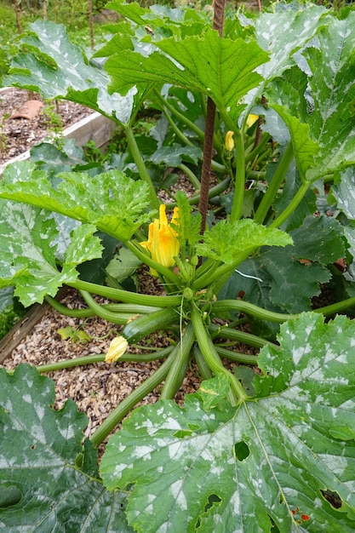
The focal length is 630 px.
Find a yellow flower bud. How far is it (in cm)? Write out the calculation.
Position in the image: (163, 239)
Edge pixels: (156, 274), (164, 205)
Apparent size = sqrt((164 - 156)^2 + (274 - 205)^2) = 69 px
Real size ≈ 14.5 cm
Distance from the camera = focal length * real size / apparent size = 630 * 14.5 / 69 = 132.4 cm
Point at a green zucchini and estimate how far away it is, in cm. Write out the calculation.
Position in the image: (150, 324)
Edge pixels: (123, 335), (178, 312)
Apparent size = sqrt((178 - 123)^2 + (335 - 312)^2) = 60 px
Real size ≈ 12.6 cm
Distance from the camera = focal length * real size / apparent size = 630 * 12.6 / 60 = 132.3 cm
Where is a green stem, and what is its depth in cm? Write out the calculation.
Position in the image: (102, 359)
Edge pixels: (37, 368), (170, 352)
Apparent size = sqrt((170 - 37)^2 + (368 - 352)^2) = 134 px
Real size ≈ 30.2 cm
Distance from the camera = focal length * real size / apparent size = 630 * 30.2 / 134 = 142.0 cm
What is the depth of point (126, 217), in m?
1.145
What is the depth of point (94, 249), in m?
1.115
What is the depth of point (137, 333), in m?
1.302
